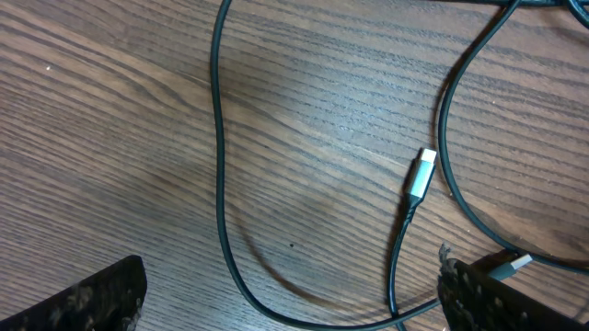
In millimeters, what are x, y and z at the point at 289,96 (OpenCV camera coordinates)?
(-3, -39, 165)

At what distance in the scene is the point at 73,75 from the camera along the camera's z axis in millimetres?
157

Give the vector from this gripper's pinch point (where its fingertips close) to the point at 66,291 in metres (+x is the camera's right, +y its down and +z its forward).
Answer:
(-0.051, -0.006, -0.029)

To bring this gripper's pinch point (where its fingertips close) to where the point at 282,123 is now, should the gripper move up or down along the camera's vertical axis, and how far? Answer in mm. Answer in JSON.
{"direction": "up", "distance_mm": 57}

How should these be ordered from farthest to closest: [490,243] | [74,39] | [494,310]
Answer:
1. [490,243]
2. [74,39]
3. [494,310]

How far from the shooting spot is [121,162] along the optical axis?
163mm

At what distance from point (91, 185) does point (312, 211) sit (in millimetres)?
124

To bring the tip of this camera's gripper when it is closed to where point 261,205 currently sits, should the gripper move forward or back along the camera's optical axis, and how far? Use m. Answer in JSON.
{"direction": "forward", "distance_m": 0.076}

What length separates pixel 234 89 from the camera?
16.3cm

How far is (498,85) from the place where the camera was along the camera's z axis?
6.77 inches

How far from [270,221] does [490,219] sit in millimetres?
134

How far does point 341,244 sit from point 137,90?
5.62 inches

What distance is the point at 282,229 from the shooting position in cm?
17.3

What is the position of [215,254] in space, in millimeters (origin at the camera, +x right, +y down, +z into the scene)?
(-46, 51, 173)

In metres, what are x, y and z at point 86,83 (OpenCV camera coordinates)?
(-0.111, -0.044, 0.157)

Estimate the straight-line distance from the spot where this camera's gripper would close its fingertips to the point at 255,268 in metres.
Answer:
0.087

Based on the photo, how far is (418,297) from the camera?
0.184 m

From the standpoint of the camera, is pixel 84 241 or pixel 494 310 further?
pixel 84 241

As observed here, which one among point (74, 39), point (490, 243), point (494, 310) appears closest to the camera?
point (494, 310)

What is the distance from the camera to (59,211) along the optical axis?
0.164 m

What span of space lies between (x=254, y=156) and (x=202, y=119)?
0.035m

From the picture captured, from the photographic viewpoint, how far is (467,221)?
18.0 cm

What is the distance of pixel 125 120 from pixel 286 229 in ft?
0.351

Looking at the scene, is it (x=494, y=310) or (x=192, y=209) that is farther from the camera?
(x=192, y=209)

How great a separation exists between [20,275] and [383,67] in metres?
0.235

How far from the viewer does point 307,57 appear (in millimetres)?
163

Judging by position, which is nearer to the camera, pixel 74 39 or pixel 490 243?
pixel 74 39
